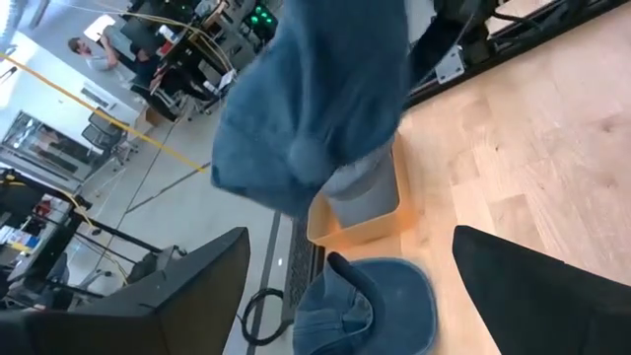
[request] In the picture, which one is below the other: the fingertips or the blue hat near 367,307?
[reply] The blue hat near 367,307.
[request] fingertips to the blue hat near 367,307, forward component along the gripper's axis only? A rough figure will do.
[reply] Approximately 29 centimetres.
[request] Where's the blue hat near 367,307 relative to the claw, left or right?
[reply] Right.
